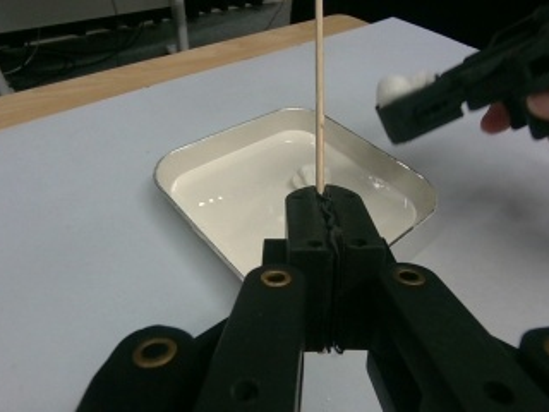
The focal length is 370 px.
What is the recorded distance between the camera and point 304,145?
1.007ft

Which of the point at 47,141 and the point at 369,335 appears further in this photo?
the point at 47,141

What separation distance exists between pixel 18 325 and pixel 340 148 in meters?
0.24

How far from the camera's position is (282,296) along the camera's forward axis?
2.63 inches

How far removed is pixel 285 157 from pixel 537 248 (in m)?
0.19

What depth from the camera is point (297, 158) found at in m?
0.29

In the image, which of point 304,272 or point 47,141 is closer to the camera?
point 304,272

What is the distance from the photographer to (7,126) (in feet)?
1.12

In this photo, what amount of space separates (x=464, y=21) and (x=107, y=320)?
924 mm

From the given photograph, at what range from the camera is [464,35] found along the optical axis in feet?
2.68

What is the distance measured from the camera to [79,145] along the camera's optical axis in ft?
0.96

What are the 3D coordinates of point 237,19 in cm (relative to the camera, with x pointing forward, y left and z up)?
(213.7, 21.0, 106.8)

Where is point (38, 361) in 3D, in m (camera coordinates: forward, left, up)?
(0.176, 0.110, -0.073)

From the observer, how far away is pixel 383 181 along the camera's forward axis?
0.28 meters

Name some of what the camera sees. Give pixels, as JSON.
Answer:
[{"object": "thin wooden skewer", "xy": [318, 84]}, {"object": "tray", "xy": [179, 194]}]

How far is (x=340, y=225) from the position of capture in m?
0.08

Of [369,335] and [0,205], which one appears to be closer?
[369,335]

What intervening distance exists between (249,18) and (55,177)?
219.6cm
